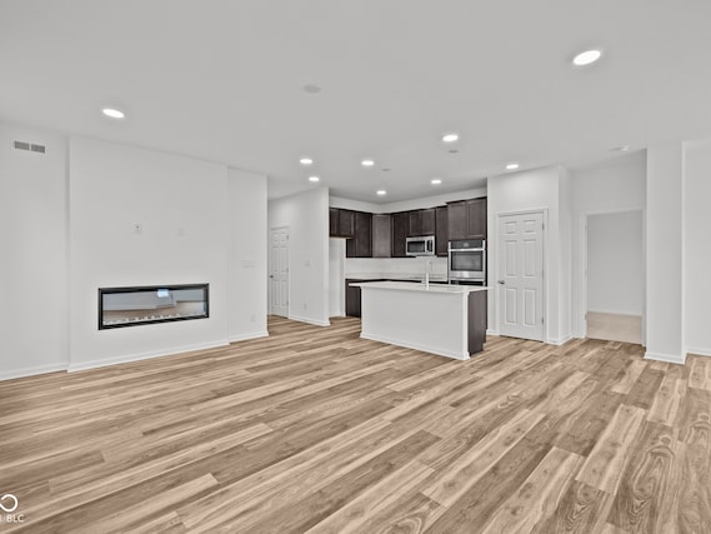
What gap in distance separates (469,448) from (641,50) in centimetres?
301

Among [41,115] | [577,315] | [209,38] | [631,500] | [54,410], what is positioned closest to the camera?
[631,500]

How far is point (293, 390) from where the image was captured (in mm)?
3576

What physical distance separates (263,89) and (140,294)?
10.7 feet

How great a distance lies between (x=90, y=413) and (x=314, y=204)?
209 inches

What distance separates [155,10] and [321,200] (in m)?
5.27

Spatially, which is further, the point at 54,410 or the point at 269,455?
the point at 54,410

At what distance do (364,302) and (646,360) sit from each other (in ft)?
13.0

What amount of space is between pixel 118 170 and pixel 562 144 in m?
5.65

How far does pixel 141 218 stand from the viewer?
478 cm

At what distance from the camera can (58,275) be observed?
4.28 metres

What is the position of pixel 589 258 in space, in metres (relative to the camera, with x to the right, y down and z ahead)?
(5.84, -0.22, 8.96)

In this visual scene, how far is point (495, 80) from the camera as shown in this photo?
9.68 ft

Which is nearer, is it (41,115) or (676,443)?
(676,443)

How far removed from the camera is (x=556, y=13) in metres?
2.12

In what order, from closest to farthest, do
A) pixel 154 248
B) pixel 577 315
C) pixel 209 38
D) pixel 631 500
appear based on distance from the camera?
1. pixel 631 500
2. pixel 209 38
3. pixel 154 248
4. pixel 577 315

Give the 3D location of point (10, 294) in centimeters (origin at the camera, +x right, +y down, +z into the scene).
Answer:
(-379, 30, 400)

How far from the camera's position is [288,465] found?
228 cm

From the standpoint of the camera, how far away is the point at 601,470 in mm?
2219

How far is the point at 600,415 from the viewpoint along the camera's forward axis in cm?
300

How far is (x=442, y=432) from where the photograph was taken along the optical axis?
2707mm

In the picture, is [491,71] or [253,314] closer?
[491,71]

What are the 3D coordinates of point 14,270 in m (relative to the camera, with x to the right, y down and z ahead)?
(-3.76, 0.04, 4.01)
